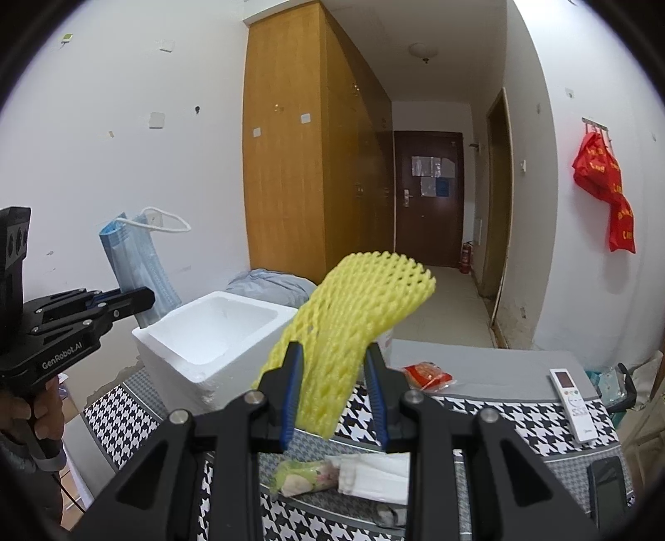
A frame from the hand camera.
The image puts the red packet seen at (x=428, y=375) at a depth of 386 millimetres.
When the open foam box seen at (x=208, y=329) and the masks seen at (x=133, y=266) are compared by distance to the camera, the closer is the masks.
The image puts the spot at (x=315, y=229) at a depth of 1476 millimetres.
From the lens, the houndstooth table seen at (x=520, y=420) is about 273 millimetres away.
The scene depth at the spot at (x=330, y=445) is 295 millimetres.
The depth of the spot at (x=337, y=151) is 1497 millimetres.
A straight line from the masks seen at (x=133, y=266) to the spot at (x=496, y=200) would be 2823 millimetres long.
The camera is separated from the spot at (x=165, y=254) by 1089 millimetres.
